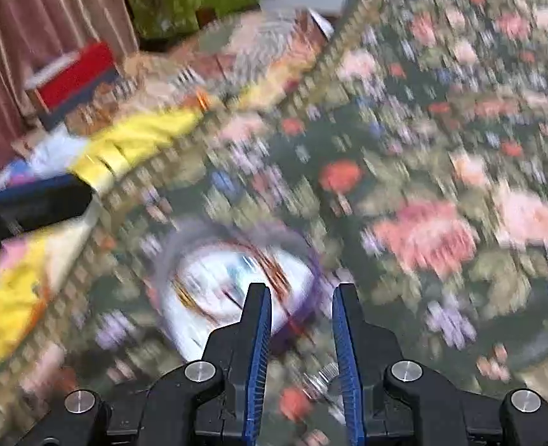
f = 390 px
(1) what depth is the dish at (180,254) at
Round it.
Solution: 24 centimetres
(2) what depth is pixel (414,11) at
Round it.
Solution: 52 centimetres
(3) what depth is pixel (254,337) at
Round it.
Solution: 9 centimetres
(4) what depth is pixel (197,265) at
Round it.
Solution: 24 centimetres
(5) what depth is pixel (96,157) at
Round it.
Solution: 48 centimetres
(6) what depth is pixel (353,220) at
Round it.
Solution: 25 centimetres
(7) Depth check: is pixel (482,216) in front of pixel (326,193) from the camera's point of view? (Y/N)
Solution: Y
